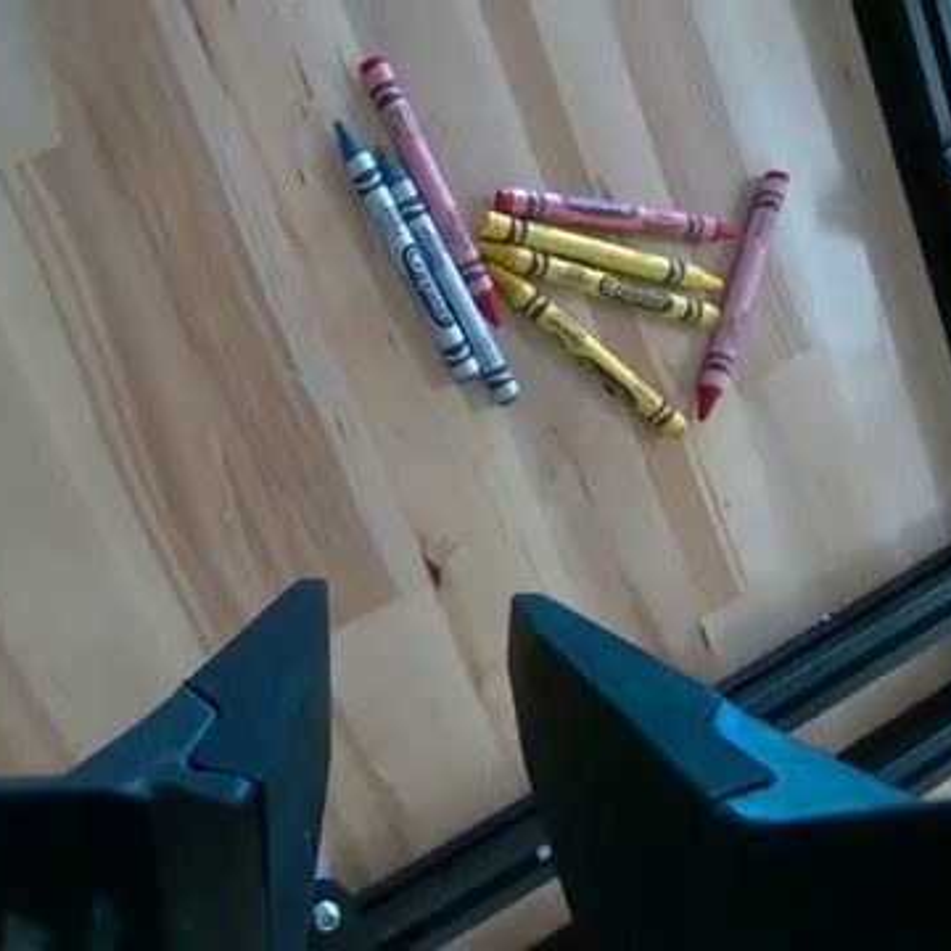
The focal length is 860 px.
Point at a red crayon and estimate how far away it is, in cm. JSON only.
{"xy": [772, 188], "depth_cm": 30.3}
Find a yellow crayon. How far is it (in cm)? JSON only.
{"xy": [630, 392], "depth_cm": 29.6}
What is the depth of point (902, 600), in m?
0.324
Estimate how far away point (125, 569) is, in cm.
26.3
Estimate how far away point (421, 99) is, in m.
0.274
